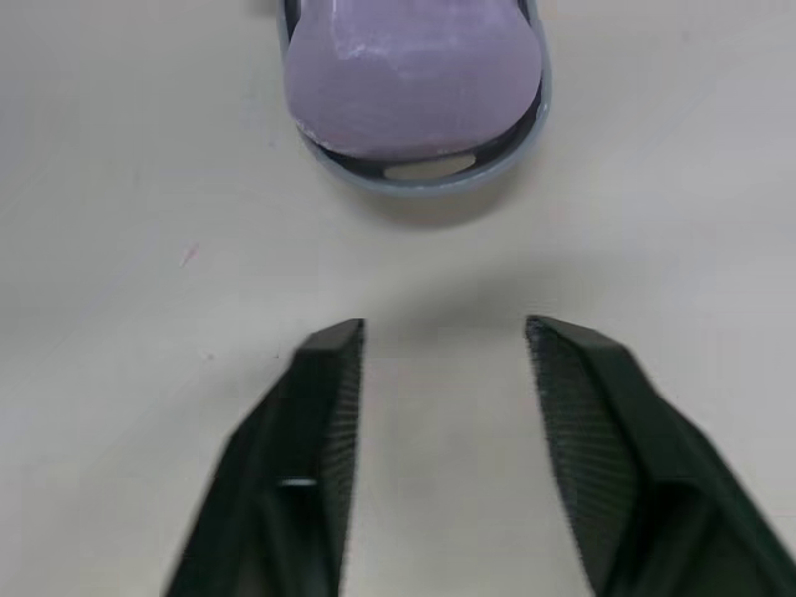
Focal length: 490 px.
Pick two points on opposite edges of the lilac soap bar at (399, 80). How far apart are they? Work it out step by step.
Physical size ~ 5.3 cm
Edge pixels: (285, 80), (540, 80)
Size in pixels = 540 - 285 = 255 px
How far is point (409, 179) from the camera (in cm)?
11.0
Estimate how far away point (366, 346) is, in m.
0.101
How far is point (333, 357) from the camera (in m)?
0.075
